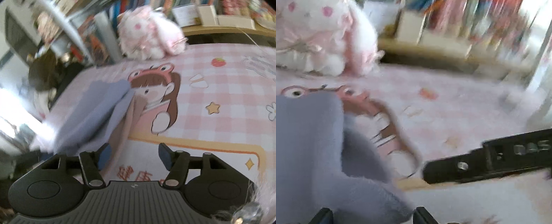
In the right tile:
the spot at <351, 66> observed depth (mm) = 450
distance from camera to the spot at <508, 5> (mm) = 632
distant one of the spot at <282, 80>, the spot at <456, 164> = spot at <282, 80>
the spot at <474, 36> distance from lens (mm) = 628
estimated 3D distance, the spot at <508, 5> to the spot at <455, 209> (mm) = 572
